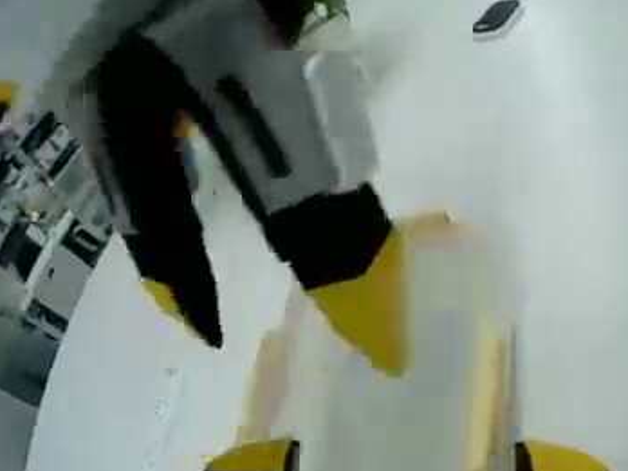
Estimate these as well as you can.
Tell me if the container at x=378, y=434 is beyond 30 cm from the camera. nope
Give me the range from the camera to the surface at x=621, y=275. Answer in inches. Close to 6.4 in.
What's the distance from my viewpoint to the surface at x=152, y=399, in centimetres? About 36.3 cm from the camera.
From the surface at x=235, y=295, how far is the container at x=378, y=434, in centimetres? They're about 21.4 cm apart.
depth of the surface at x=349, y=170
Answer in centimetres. Roughly 8.2 cm.
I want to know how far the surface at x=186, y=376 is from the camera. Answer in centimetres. Approximately 34.6 cm.
